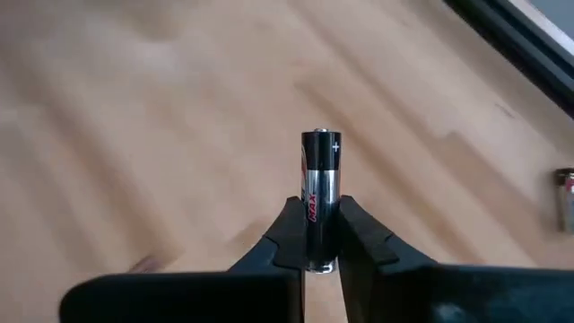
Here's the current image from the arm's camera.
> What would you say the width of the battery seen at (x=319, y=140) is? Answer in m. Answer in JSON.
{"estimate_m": 0.012}
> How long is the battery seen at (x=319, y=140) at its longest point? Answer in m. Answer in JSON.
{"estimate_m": 0.047}
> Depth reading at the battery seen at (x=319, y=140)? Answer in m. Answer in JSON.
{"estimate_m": 0.094}
